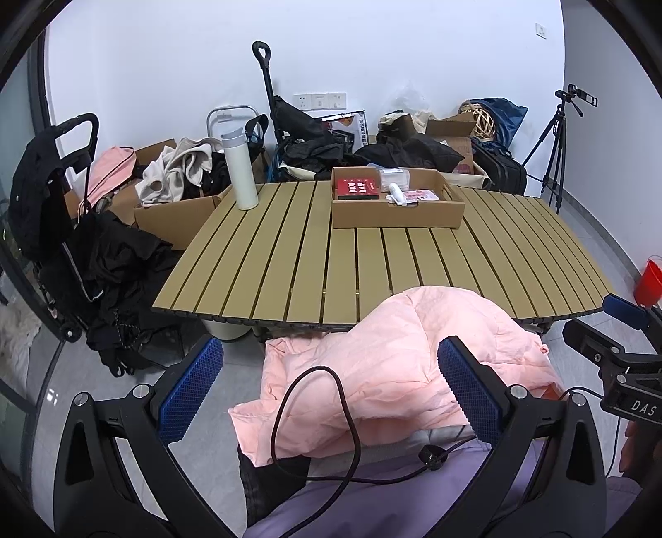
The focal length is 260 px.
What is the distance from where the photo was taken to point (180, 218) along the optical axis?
0.763 metres

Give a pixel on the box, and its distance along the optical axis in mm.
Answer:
(395, 211), 528 mm

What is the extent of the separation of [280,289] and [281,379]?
15.5 centimetres

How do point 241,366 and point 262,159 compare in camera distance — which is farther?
point 262,159

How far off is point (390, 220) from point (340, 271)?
0.176 metres

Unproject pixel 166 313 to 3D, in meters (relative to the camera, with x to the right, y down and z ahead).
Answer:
(-0.314, 0.097, 0.413)

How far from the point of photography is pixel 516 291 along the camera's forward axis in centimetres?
39.9

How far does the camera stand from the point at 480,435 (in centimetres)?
6.0

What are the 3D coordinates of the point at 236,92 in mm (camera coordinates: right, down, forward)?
(-447, -831, 979)

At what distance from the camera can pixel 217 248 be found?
539mm

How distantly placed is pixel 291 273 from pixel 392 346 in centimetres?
26.8

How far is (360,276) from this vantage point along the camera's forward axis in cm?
45.3

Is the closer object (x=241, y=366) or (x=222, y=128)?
(x=241, y=366)

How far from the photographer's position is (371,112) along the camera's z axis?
3.436 feet

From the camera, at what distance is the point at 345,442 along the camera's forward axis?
0.206 meters

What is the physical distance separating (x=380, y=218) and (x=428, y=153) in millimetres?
362

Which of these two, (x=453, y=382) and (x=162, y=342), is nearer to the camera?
(x=453, y=382)

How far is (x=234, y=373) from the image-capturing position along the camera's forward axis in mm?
810

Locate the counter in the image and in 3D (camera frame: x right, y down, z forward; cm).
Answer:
(290,265), at (-7.3, 0.4, 48.3)
